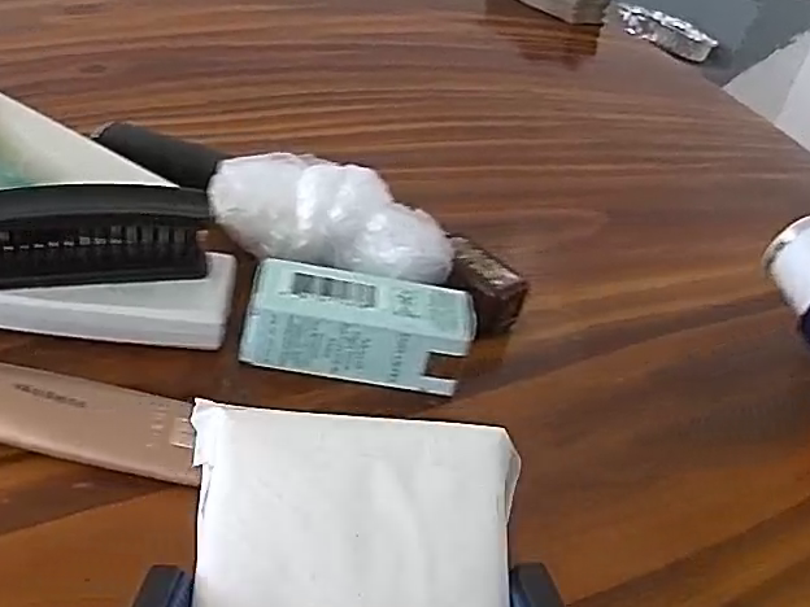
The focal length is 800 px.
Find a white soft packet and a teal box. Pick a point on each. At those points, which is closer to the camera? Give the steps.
White soft packet: at (353, 528), depth ~ 12.0 cm
Teal box: at (353, 324), depth ~ 23.6 cm
Compare the depths: 12.0 < 23.6
Closer to the camera: white soft packet
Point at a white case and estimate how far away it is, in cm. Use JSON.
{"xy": [92, 314], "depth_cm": 23.6}
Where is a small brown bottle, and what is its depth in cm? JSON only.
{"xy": [490, 282], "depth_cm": 27.0}
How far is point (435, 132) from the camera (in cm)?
39.4
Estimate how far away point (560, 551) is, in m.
0.213
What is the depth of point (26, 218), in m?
0.219
